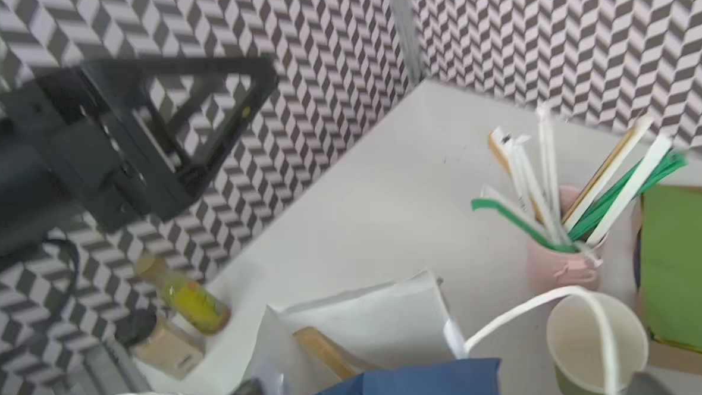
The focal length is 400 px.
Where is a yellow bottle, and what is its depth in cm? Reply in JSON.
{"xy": [185, 296], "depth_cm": 51.2}
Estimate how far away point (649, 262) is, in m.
0.47
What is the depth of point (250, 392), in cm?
8.8
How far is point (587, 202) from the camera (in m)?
0.46
